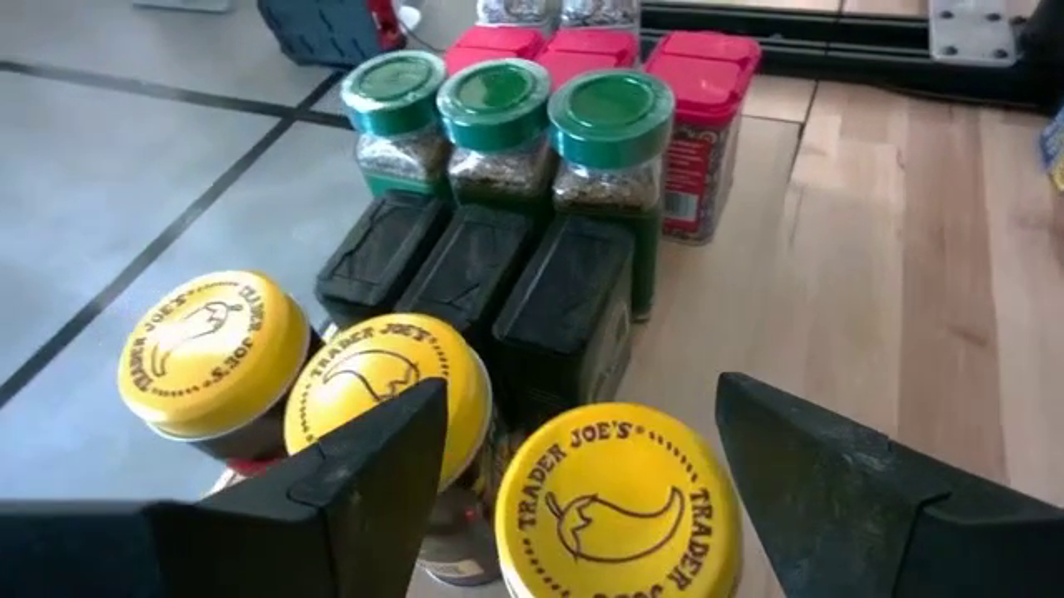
**Quick one: is the green lid at [615, 105] under 8 cm wide?
A) Yes B) No**
A

**between the green lid at [615, 105] and the yellow lid at [216, 346] which is further from camera
A) the green lid B) the yellow lid**
A

